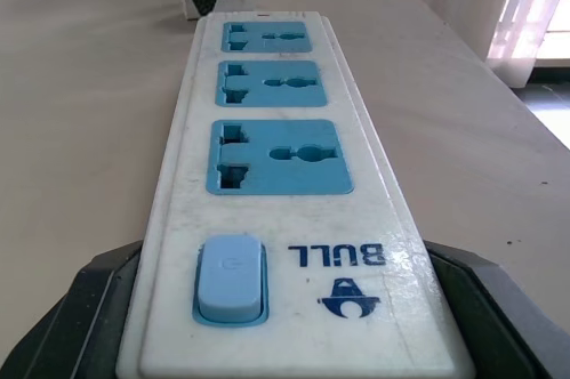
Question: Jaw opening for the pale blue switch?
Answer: 0.011 m

